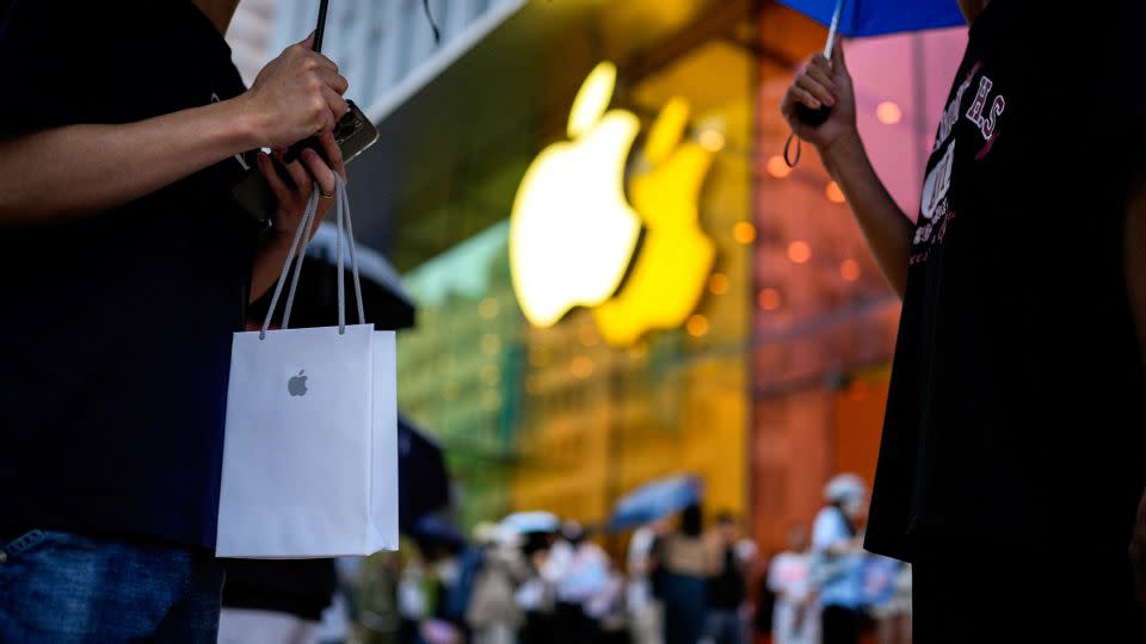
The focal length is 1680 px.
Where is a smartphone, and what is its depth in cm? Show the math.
Position in the image: (347, 143)
Endpoints: (240, 205), (373, 122)
Size in the image = √((373 − 240)² + (205 − 122)²) = 157 px
Actual size ≈ 14.1 cm
Distance = focal length × actual size / size in the image = 1680 × 14.1 / 157 = 150.9 cm
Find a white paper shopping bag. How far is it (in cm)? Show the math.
Position in the image: (309, 432)
Endpoints: (299, 557), (342, 185)
Size in the image = √((342 − 299)² + (557 − 185)²) = 374 px
Actual size ≈ 30.2 cm
Distance = focal length × actual size / size in the image = 1680 × 30.2 / 374 = 135.7 cm
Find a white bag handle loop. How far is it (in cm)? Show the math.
Position in the image: (302, 253)
Endpoints: (288, 328), (342, 178)
Size in the image = √((342 − 288)² + (328 − 178)²) = 159 px
Actual size ≈ 13.8 cm
Distance = focal length × actual size / size in the image = 1680 × 13.8 / 159 = 145.8 cm
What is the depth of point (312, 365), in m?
1.368
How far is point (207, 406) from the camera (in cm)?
139.4
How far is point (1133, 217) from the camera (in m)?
1.280
